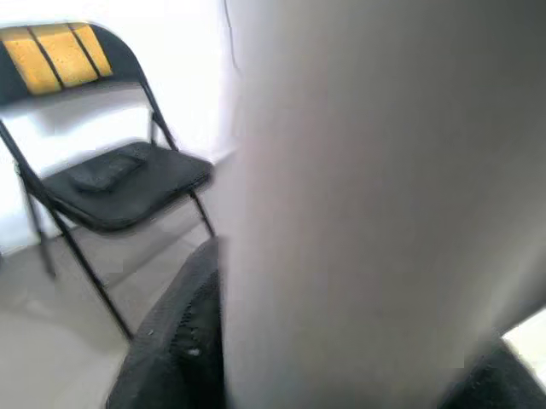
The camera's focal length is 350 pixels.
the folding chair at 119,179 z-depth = 81.2 centimeters.
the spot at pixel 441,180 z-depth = 8.9 centimeters.
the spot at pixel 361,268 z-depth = 8.3 centimeters.
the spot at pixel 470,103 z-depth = 8.5 centimeters.
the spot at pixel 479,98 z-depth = 8.4 centimeters.
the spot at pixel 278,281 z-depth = 8.1 centimeters.
